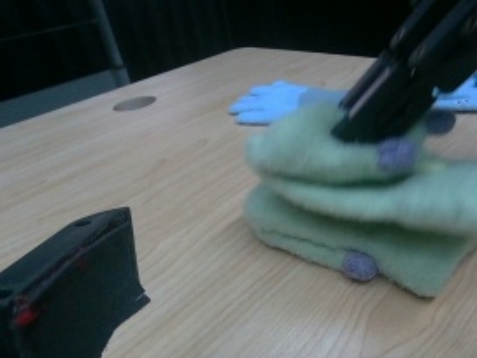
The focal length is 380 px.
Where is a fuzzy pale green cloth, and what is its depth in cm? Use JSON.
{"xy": [376, 209], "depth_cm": 15.4}
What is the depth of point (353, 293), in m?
0.172
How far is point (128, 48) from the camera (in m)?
0.899
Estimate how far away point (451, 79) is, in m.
0.134
